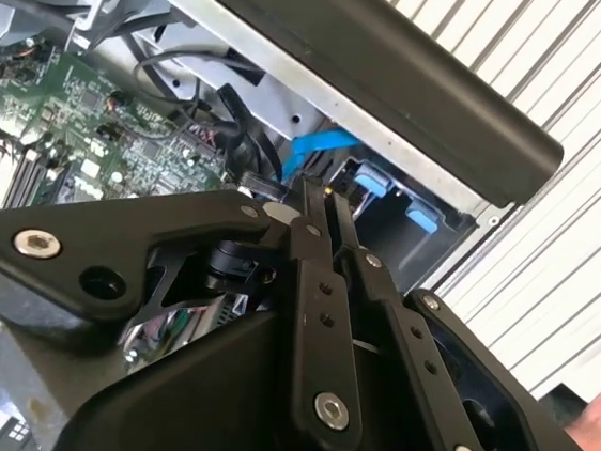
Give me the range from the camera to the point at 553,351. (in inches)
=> approx. 16.7 in
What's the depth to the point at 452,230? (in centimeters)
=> approx. 21.1 cm
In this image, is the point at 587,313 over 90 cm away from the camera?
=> no
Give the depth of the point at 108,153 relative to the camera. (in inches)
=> approx. 13.7 in
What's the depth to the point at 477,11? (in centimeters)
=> approx. 29.7 cm
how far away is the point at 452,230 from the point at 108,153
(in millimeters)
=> approx. 278 mm
